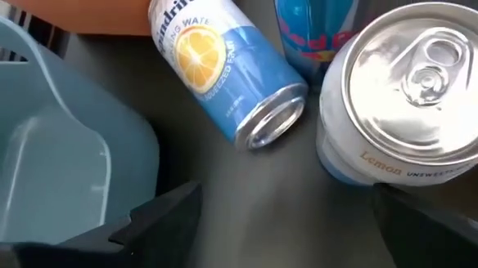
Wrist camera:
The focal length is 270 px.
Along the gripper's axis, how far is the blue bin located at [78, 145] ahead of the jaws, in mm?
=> Something like 129mm.
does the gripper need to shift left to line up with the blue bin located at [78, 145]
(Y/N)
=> Y
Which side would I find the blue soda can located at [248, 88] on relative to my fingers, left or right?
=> It's left for the blue soda can located at [248, 88].
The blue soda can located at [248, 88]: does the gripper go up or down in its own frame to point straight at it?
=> To aim directly at the blue soda can located at [248, 88], the end effector must shift, in its own frame, up.
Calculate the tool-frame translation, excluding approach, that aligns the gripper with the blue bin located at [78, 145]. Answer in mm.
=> The in-plane displacement from the gripper axis to the blue bin located at [78, 145] amounts to 179mm to the left and 23mm down.
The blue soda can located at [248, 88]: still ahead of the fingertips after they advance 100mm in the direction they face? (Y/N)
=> N
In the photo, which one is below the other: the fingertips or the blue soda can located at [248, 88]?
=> In the photo, the fingertips are below the blue soda can located at [248, 88].
